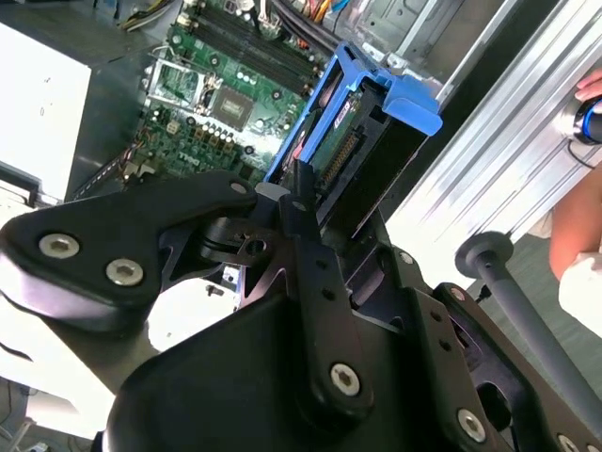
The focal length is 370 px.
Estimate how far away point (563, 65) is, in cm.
40.5
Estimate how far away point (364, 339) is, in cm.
8.5
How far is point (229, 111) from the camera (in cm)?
42.5
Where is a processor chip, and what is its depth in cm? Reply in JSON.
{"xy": [232, 107], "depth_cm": 42.3}
